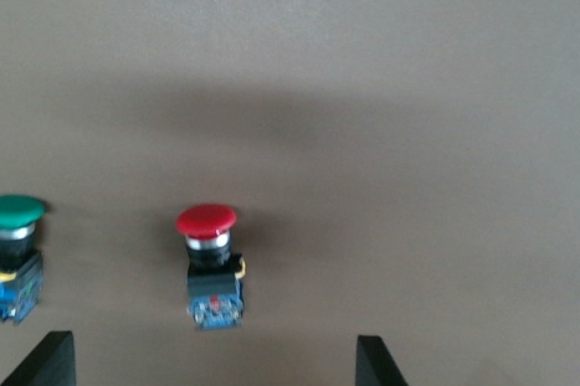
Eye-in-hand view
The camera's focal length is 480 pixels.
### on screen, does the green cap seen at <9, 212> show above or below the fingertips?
above

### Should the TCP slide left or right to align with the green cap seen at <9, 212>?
left

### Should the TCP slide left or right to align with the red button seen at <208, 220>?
left

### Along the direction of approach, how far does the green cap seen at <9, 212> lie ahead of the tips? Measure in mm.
135 mm

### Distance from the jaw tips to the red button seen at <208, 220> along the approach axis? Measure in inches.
5.6 in

